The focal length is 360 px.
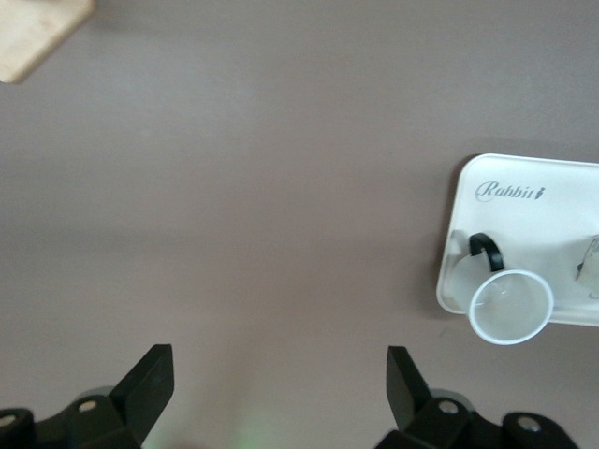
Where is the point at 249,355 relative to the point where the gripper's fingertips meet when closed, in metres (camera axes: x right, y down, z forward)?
(-0.070, 0.130, 0.382)

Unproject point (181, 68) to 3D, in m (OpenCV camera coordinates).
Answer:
(-0.150, -0.198, 0.446)

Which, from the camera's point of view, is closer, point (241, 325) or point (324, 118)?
point (324, 118)

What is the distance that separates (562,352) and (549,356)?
0.063ft

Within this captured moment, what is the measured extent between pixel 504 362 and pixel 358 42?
0.495m

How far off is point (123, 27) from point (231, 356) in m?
0.465

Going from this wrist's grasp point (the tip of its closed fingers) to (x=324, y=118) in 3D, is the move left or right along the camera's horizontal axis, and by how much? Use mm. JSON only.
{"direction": "right", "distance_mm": 38}

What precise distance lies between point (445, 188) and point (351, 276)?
0.566 ft

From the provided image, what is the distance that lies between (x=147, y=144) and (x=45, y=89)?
0.142m

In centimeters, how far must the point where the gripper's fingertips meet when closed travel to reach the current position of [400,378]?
5.9

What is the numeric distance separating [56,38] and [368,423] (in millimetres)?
686

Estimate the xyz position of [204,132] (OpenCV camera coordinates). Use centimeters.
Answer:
(-12.6, -12.3, 46.5)

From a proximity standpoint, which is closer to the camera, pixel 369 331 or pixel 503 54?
pixel 503 54

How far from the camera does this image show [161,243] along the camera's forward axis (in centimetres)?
50.4

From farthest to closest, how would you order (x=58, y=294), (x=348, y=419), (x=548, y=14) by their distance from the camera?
(x=348, y=419), (x=58, y=294), (x=548, y=14)

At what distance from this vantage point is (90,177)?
0.484 m

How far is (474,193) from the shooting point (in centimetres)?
46.9

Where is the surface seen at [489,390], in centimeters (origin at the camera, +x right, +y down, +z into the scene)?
(28.5, 24.8, 55.0)

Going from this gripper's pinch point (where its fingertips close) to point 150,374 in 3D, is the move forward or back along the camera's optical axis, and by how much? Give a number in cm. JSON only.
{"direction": "back", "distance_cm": 3.5}

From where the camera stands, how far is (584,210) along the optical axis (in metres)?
0.472

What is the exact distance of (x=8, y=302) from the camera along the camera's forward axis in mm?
535

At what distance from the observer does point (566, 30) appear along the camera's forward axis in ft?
1.386

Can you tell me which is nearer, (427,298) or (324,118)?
(324,118)

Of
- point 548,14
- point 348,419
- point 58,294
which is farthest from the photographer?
point 348,419

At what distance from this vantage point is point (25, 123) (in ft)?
1.536

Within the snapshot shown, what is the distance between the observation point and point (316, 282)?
0.512 m

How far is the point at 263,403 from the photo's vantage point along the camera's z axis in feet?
1.861
